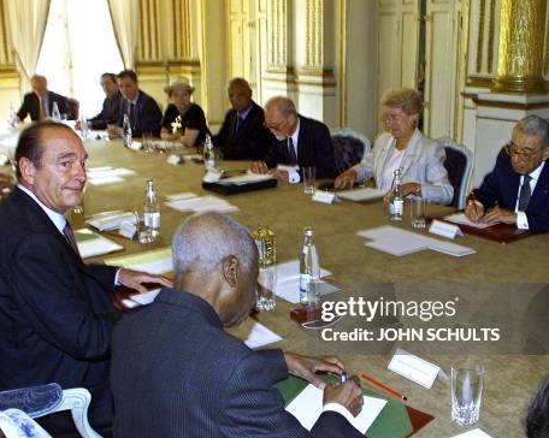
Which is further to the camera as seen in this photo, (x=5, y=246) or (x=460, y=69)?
(x=460, y=69)

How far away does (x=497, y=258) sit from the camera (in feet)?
9.15

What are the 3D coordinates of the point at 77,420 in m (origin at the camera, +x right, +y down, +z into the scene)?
(-0.59, 0.60, 2.00)

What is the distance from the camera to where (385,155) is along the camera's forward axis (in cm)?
424

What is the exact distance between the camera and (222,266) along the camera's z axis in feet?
4.76

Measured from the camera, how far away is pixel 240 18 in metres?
9.93

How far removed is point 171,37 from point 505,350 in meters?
9.35

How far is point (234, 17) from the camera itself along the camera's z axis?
10084 millimetres

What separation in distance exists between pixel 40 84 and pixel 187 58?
337 centimetres

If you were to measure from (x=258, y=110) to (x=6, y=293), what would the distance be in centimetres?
381

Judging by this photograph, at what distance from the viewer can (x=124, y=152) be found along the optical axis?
5796 millimetres

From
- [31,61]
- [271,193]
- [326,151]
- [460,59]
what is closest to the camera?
[271,193]

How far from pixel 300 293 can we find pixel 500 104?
13.5 ft

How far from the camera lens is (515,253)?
2844mm

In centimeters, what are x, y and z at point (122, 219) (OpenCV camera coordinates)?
(-77, 0, 341)

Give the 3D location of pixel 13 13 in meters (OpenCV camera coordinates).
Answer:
(-3.58, -2.82, 9.18)

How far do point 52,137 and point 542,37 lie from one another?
4.82 m

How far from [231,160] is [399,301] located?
120 inches

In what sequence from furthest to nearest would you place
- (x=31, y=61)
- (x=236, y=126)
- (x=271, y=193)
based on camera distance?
(x=31, y=61)
(x=236, y=126)
(x=271, y=193)

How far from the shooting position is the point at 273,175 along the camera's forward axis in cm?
434

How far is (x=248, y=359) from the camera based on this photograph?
50.8 inches

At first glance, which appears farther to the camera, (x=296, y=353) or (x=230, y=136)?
(x=230, y=136)

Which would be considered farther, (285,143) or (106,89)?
(106,89)
